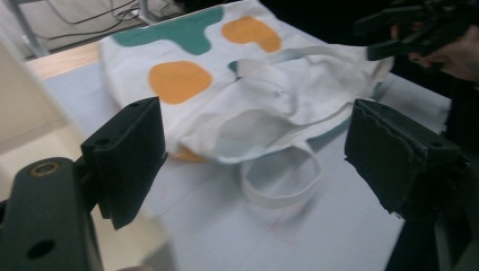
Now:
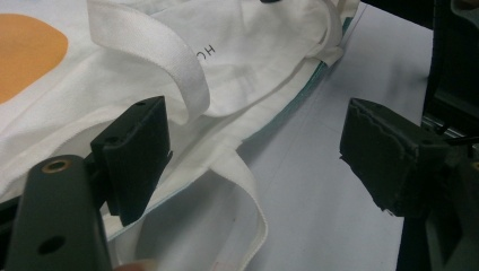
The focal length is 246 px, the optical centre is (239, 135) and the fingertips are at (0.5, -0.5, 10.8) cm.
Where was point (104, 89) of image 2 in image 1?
[237, 101]
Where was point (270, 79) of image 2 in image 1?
[324, 112]
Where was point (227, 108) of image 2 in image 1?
[300, 122]
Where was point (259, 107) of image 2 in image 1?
[317, 126]
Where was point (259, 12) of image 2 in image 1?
[321, 74]
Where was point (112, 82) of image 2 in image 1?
[240, 99]
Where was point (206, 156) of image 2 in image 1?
[288, 141]
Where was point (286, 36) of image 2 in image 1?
[336, 89]
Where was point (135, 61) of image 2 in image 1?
[253, 90]
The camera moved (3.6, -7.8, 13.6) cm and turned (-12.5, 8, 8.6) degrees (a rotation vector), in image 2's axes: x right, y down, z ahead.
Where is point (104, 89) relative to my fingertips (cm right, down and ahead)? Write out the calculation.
In image 1: (237, 101)
Lens distortion: small
Corrected for the turn = (237, 101) rotated by (12.5, -8, -8.6) degrees = (192, 46)
Disparity in x = 192 - 104 = 88 px
Pixels from centre = 192 - 239 = -47 px
Depth = (focal length * move right - pixels from centre * move ahead) / disparity = (246 * 3.6 - (-47) * 13.6) / 88 = (885.6 - (-639.2)) / 88 = 1524.8 / 88 = 17.3 cm
Right of the camera = (x - centre x) * depth / focal length = (104 - 239) * 17.3 / 246 = -9.5 cm
Down from the camera = (y - centre y) * depth / focal length = (89 - 135) * 17.3 / 246 = -3.2 cm
From the fingertips = (right, down, depth) - fingertips = (-9.5, -3.2, 17.3) - (0.5, -0.5, 10.8) = (-10.0, -2.7, 6.5) cm
Between the fingers? no
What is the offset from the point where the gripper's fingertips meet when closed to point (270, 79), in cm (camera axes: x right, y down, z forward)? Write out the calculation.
In image 1: (324, 112)
Lens distortion: small
Corrected for the turn = (324, 112) rotated by (12.5, -8, -8.6) degrees = (282, 48)
Disparity in y = 48 - 79 = -31 px
Pixels from centre = 48 - 135 = -87 px
Depth = (focal length * move down - pixels from centre * move ahead) / disparity = (246 * (-7.8) - (-87) * 13.6) / (-31) = (-1918.8 - (-1183.2)) / (-31) = -735.6 / (-31) = 23.7 cm
Right of the camera = (x - centre x) * depth / focal length = (270 - 239) * 23.7 / 246 = 3.0 cm
Down from the camera = (y - centre y) * depth / focal length = (79 - 135) * 23.7 / 246 = -5.4 cm
From the fingertips = (right, down, depth) - fingertips = (3.0, -5.4, 23.7) - (0.5, -0.5, 10.8) = (2.5, -4.9, 12.9) cm
Between the fingers? no
